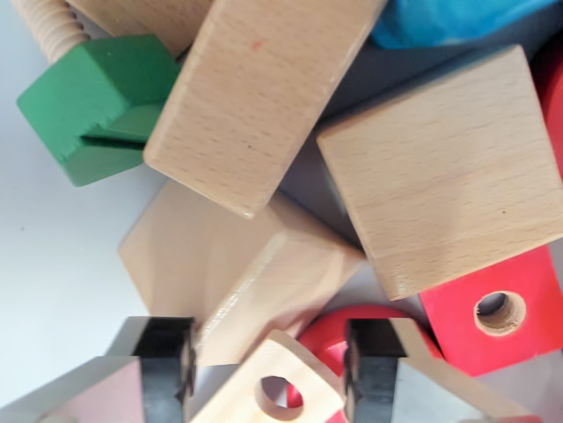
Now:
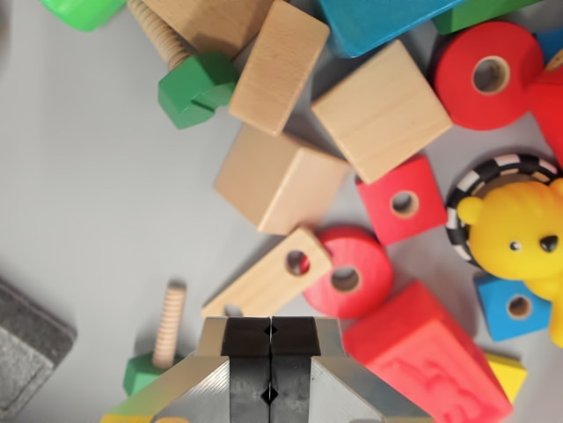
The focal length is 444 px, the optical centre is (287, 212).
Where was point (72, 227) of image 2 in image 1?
out of view
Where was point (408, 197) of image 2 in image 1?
[503, 296]
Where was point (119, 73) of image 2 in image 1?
out of view
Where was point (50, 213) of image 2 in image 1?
out of view
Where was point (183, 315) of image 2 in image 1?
out of view
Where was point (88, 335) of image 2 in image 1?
out of view
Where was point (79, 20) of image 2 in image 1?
out of view
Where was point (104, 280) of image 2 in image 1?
out of view
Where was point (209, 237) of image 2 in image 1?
hidden
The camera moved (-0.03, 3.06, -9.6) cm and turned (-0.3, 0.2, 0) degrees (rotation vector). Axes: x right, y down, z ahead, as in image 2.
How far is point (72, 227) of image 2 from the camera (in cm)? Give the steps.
Match in image 1: out of view, so can't triangulate
Depth ~ 23.6 cm
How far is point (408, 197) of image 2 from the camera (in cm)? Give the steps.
Match in image 1: (503, 296)
Lens distortion: small
Corrected for the turn = (503, 296) rotated by (0.3, -0.2, 0) degrees = (501, 293)
Disparity in y = 293 - 197 = 96 px
Pixels from centre = 293 - 212 = 81 px
Depth = (focal length * move down - pixels from centre * move ahead) / disparity = (444 * 3.06 - 81 * (-9.6)) / 96 = (1358.64 - (-777.6)) / 96 = 2136.24 / 96 = 22.3 cm
